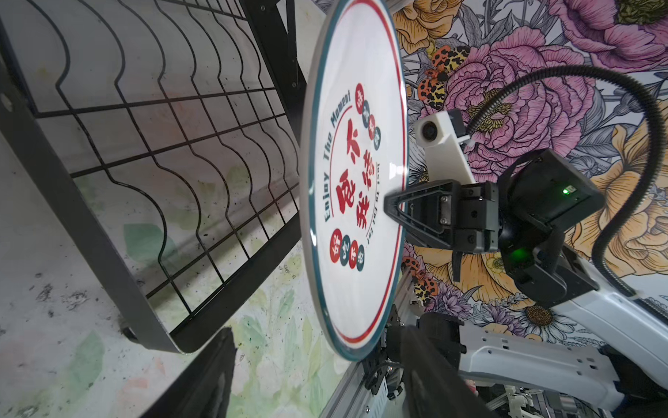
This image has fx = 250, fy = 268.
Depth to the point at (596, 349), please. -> 415 millimetres.
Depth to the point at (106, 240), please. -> 122 millimetres.
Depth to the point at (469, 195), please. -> 257 millimetres.
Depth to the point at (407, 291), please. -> 757 millimetres.
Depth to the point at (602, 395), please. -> 382 millimetres.
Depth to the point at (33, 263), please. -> 142 millimetres.
